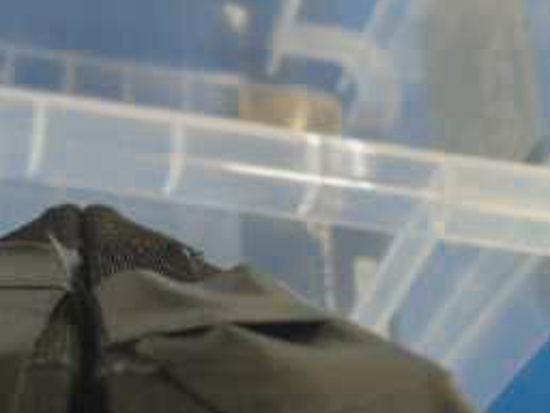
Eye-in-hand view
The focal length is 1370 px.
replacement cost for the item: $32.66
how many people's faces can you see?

none

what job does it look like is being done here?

it looks like a dark fabric item is being handled by a clear plastic container.

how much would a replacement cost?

$32.66

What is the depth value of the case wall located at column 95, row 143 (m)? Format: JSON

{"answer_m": 0.302}

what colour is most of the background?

it's mostly blue.

